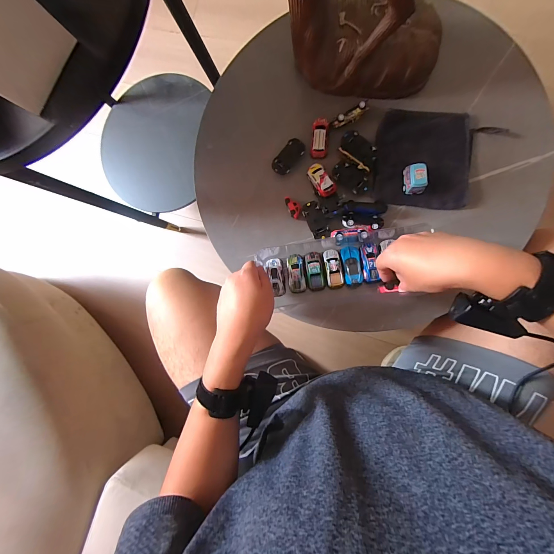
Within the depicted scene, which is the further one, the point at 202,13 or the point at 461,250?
the point at 202,13

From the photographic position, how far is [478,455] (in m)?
0.254

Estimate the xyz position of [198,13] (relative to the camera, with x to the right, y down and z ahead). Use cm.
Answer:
(-26.9, -90.1, 92.2)

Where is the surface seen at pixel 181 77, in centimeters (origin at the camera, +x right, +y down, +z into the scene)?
(-26.9, -56.5, 76.5)

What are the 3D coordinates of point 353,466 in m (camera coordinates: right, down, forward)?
(0.075, 0.185, 0.264)

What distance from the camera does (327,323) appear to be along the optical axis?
18.60 inches

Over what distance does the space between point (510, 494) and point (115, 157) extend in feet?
3.370

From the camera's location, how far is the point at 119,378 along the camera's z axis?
758mm

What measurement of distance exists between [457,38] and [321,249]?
1.330 ft

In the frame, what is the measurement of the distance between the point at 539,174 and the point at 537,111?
3.78 inches

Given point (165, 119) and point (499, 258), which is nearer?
point (499, 258)

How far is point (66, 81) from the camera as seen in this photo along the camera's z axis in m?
0.337

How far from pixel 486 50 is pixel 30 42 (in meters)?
0.633

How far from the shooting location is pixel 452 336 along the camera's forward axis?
0.475 meters

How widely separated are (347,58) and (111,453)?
35.31 inches

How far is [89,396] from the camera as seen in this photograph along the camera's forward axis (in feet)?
2.083

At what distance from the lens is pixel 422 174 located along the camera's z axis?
0.415m

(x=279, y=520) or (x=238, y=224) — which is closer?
(x=279, y=520)

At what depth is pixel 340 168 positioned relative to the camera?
45.6 cm

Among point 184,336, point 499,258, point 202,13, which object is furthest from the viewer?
point 202,13

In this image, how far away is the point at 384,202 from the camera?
45.1 centimetres

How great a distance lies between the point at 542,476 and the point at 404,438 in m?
0.110

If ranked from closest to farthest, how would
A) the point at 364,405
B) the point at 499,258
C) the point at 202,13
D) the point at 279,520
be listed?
the point at 279,520
the point at 499,258
the point at 364,405
the point at 202,13
